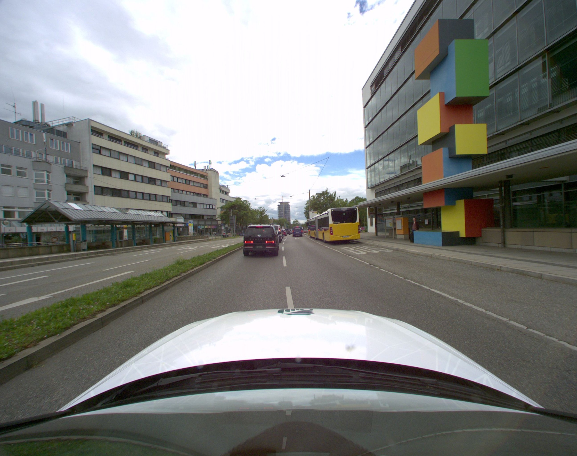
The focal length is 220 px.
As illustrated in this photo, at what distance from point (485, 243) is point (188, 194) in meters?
71.8

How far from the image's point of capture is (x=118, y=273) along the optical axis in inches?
319

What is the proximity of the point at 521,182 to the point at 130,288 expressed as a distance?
17.5 metres

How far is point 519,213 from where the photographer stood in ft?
45.6

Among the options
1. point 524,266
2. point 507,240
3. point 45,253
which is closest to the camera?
point 524,266

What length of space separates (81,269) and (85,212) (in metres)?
18.1

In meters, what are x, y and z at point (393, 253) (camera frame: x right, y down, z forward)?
(5.29, 1.36, 11.30)

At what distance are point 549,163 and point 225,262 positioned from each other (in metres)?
12.6

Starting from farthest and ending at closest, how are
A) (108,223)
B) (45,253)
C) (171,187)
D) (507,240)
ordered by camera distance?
(171,187) > (108,223) > (45,253) > (507,240)

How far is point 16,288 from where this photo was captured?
661 centimetres

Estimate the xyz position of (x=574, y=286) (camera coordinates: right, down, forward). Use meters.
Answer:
(6.15, 1.29, 4.70)

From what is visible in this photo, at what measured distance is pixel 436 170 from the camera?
41.3 feet

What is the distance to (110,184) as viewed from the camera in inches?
1661

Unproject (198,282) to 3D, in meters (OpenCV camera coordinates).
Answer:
(-2.66, 1.57, 6.13)

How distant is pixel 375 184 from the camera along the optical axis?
31.0 meters

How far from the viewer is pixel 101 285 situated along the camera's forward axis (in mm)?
6379

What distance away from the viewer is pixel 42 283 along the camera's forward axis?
6950mm

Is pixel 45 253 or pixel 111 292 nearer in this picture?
pixel 111 292

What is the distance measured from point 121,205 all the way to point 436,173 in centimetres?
5357

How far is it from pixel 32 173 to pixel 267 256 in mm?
45123

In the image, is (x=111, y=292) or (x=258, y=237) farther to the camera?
(x=258, y=237)

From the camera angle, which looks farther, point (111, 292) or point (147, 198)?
point (147, 198)

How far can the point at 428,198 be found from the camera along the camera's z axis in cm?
1337
